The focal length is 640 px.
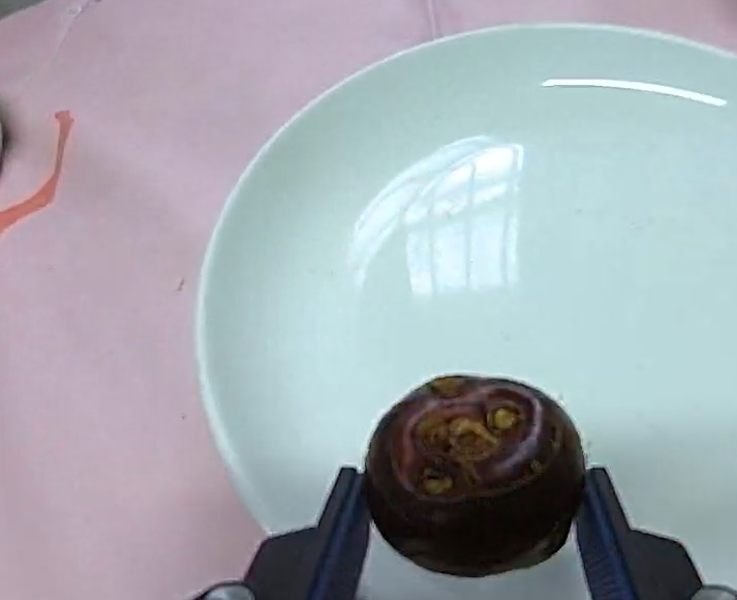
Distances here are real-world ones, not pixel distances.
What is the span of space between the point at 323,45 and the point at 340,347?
0.597 ft

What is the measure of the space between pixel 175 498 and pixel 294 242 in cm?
9.0

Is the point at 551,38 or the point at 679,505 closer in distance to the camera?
the point at 679,505

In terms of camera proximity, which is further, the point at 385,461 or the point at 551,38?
the point at 551,38

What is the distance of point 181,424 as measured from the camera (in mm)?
192

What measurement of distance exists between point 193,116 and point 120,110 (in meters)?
0.050

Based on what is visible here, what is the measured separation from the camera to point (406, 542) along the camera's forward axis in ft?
0.352

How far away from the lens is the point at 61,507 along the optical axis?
178 mm

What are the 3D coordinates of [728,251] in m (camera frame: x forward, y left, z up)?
(0.195, -0.124, 0.018)

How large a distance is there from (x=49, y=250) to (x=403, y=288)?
0.515 feet

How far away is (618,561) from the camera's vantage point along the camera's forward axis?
8.4 cm

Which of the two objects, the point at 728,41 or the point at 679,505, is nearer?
the point at 679,505

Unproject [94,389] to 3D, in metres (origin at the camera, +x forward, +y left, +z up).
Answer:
(0.203, 0.095, -0.029)

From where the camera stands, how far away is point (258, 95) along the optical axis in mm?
286

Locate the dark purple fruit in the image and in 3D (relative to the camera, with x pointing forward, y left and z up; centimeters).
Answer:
[477,487], at (10.3, -1.8, -3.2)

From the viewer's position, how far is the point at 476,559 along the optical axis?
104 millimetres

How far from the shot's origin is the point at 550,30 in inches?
9.77

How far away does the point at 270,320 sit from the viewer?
0.191 m
